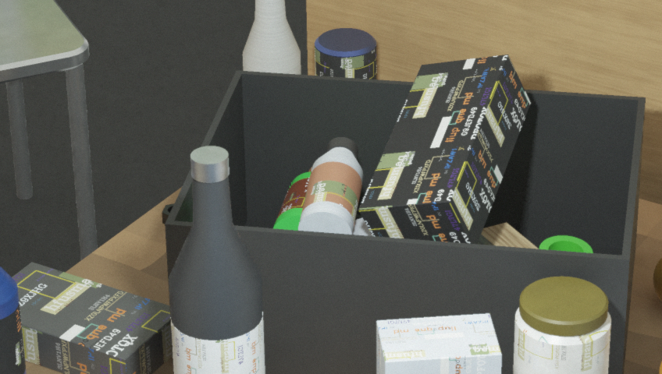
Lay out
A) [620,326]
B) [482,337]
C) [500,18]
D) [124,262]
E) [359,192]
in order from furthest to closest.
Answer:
[500,18] > [124,262] > [359,192] > [620,326] > [482,337]

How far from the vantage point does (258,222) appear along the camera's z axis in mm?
2204

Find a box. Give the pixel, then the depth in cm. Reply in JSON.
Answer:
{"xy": [447, 152], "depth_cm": 192.6}

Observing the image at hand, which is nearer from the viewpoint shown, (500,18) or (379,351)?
(379,351)

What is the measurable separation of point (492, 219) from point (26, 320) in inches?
19.01

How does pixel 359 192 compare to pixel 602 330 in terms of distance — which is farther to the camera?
pixel 359 192

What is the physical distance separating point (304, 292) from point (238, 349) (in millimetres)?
140

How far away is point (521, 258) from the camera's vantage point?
1.831 meters

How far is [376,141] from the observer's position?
7.011ft

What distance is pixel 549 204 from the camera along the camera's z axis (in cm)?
213.9

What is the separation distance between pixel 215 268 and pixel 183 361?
96 mm

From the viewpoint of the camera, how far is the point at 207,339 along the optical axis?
175.3 cm

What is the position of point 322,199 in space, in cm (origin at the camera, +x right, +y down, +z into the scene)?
(-0.7, 1.2, 195.6)

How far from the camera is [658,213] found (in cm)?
221.5

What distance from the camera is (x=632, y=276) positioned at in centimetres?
209.1

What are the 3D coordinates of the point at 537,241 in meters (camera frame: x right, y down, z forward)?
(0.206, 0.055, 2.163)

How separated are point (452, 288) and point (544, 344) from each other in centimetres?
11.7

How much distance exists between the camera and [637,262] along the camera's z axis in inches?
83.93
